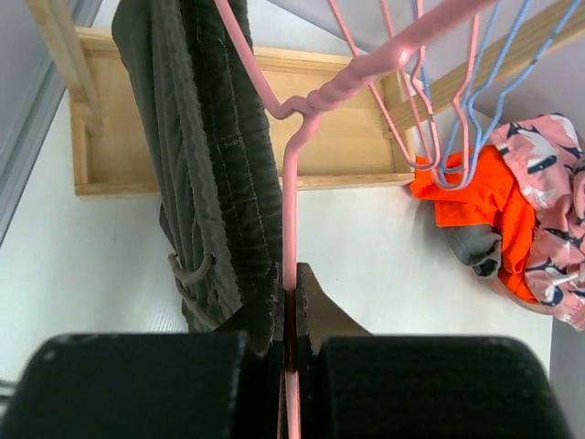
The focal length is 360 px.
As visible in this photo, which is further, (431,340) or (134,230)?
(134,230)

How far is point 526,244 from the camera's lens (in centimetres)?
67.1

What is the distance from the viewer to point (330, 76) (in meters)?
0.684

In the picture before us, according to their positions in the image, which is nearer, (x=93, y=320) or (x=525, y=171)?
(x=93, y=320)

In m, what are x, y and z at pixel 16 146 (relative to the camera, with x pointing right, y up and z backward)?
(-0.392, 0.106, -0.497)

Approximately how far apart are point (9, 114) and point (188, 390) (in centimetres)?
63.6

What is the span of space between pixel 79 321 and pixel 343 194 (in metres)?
0.471

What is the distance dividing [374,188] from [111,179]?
461mm

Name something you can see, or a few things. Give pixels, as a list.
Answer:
- pink hanger [291,183]

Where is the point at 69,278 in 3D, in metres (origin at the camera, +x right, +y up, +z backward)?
(-0.316, -0.078, -0.495)

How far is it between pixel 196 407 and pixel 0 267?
0.580m

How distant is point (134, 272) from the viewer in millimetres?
527

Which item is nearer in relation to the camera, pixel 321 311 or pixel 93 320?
pixel 321 311

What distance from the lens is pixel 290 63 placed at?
2.108 ft

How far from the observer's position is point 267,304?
9.4cm

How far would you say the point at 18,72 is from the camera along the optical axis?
49.7cm

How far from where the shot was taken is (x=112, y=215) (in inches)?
20.59

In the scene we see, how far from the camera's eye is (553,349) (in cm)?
86.0
